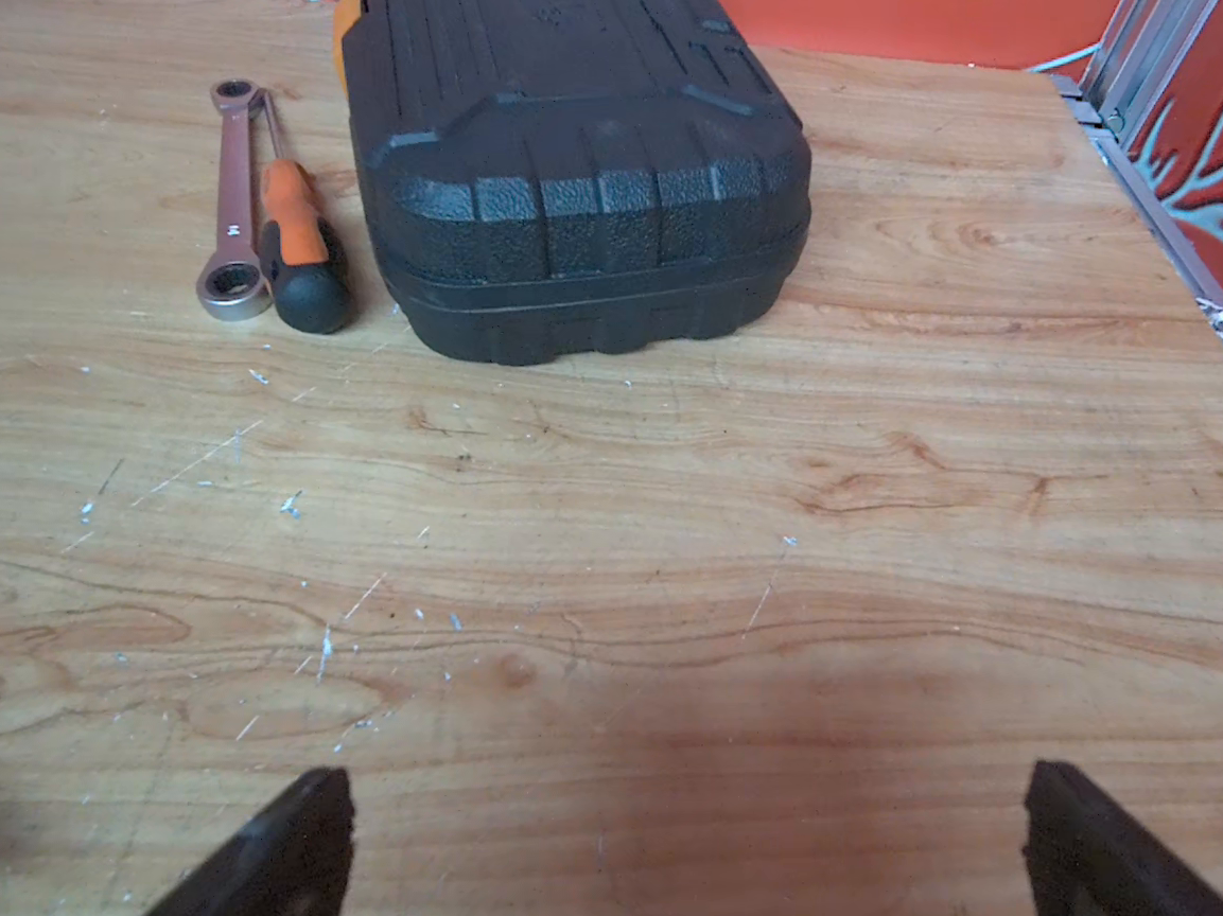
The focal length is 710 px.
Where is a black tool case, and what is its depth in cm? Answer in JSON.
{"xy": [573, 121], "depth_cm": 21.4}
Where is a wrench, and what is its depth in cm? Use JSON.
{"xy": [233, 294], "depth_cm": 24.2}
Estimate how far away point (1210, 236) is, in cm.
38.2
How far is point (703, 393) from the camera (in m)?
0.24
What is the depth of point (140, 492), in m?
0.20
